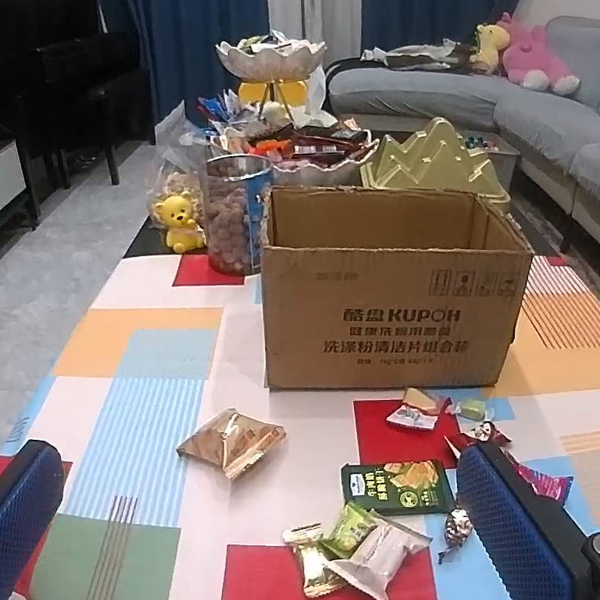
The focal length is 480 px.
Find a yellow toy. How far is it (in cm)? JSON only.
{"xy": [180, 223], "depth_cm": 68.4}
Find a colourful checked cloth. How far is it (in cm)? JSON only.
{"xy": [141, 355], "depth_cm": 51.6}
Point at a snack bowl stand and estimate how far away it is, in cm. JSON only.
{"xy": [270, 62], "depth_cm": 71.7}
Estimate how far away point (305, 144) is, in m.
0.71
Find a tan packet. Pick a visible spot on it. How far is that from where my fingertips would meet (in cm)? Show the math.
Where the fingertips would meet: at (259, 432), depth: about 13.1 cm
Tan packet: at (233, 441), depth: about 36.6 cm
Forward = object depth - fingertip depth = 36.6 - 13.1 = 23.5 cm
Right of the fingertips: about -2.1 cm
Down from the fingertips: about 7.0 cm
Distance = sqrt(forward^2 + right^2 + down^2) = sqrt(23.5^2 + (-2.1)^2 + 7.0^2) = 24.6 cm
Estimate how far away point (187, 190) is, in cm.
69.3
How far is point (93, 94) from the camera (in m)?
1.92
